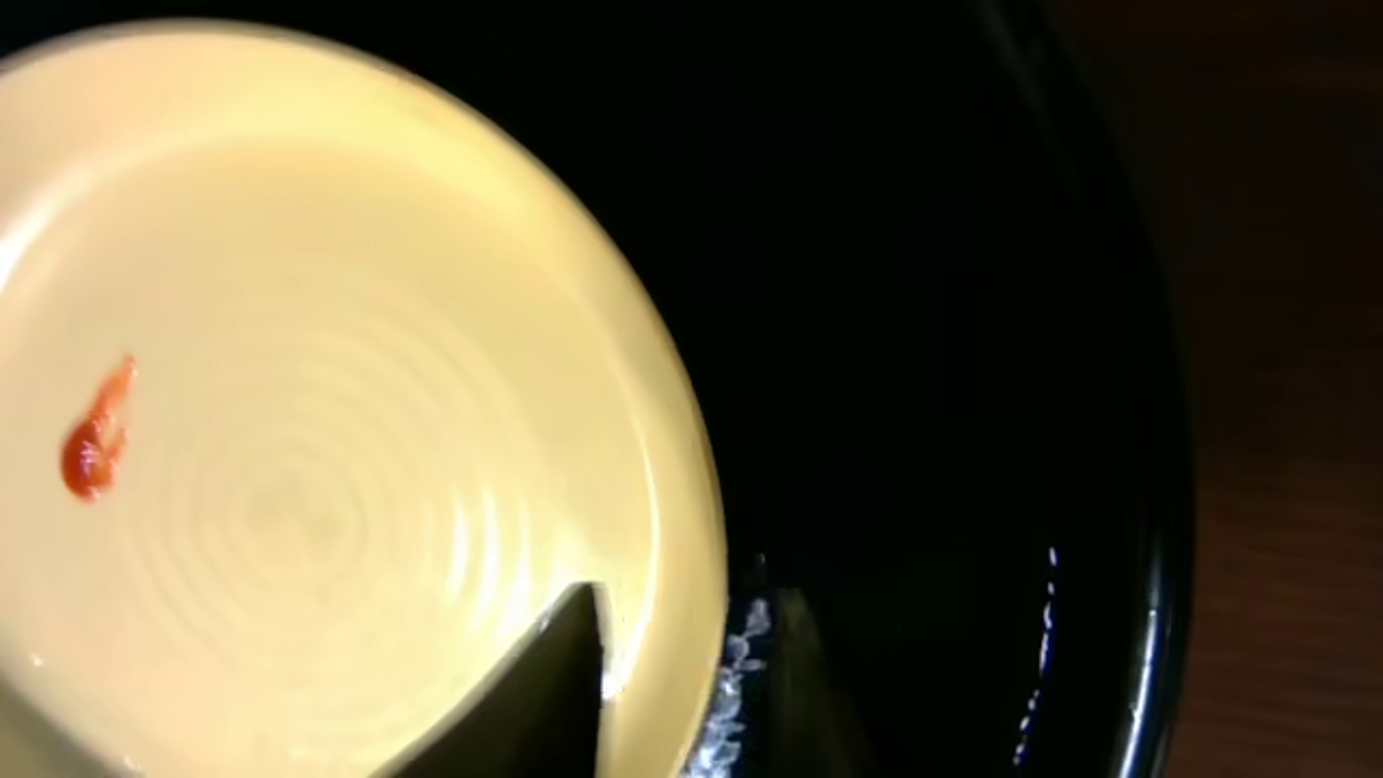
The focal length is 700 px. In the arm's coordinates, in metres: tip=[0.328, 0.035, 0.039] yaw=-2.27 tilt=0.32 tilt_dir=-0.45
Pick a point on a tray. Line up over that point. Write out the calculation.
Tray: at (928, 325)
Spot straight below the gripper: (704, 538)
Offset right in the picture: about 0.042 m
Offset up in the picture: about 0.042 m
Picture right, in the arm's axes = (cos(yaw), sin(yaw)) = (cos(-2.27), sin(-2.27)) = (-0.644, -0.765)
Picture up, in the arm's axes = (-sin(yaw), cos(yaw)) = (0.765, -0.644)
Move = offset right * picture right + offset up * picture up = 0.042 * (-0.644, -0.765) + 0.042 * (0.765, -0.644) = (0.005, -0.059) m
New position = tip + move = (0.328, 0.035) + (0.005, -0.059) = (0.333, -0.024) m
Length of the move = sqrt(0.005^2 + (-0.059)^2) = 0.059 m
Lined up before moving (within 0.02 m)? 0.059 >= 0.02, so no
